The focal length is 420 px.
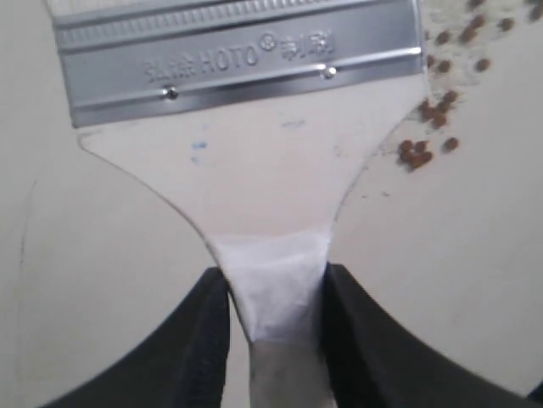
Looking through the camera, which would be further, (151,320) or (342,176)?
(151,320)

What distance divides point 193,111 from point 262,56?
1.9 cm

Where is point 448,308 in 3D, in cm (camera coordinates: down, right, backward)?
(8.5, 12.3, -29.1)

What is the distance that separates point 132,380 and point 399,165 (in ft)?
0.81

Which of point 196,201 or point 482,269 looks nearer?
point 196,201

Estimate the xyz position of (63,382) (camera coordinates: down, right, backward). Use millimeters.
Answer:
(147, -154, -314)

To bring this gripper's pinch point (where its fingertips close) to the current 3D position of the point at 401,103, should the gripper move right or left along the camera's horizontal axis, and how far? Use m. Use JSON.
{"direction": "right", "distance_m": 0.027}

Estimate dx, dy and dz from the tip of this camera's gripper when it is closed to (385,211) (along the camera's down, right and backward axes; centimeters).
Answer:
(-1.4, 7.8, -16.7)

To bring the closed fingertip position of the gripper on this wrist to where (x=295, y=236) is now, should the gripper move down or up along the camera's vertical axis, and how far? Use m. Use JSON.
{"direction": "up", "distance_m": 0.020}

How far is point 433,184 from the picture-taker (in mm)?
282

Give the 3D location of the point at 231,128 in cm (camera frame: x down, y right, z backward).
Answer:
(-1.2, -0.9, -9.2)

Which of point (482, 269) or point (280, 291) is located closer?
point (280, 291)

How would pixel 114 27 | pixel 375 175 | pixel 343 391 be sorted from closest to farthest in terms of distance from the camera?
pixel 343 391
pixel 114 27
pixel 375 175

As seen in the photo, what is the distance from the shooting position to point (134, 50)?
0.292 feet

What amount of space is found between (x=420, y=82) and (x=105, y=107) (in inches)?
2.70

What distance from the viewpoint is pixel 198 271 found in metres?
0.30

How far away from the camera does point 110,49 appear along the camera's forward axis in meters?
0.09

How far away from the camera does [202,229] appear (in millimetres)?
97

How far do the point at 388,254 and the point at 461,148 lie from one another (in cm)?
8.6

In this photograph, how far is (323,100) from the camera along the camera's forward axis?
0.09 meters

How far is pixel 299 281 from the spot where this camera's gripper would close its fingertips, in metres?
0.02

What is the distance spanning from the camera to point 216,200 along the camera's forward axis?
0.10 m

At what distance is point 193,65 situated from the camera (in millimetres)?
90

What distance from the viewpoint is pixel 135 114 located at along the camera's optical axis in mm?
91

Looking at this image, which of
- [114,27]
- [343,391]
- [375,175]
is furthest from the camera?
[375,175]

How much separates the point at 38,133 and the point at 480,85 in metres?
0.30

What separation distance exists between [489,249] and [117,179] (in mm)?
259
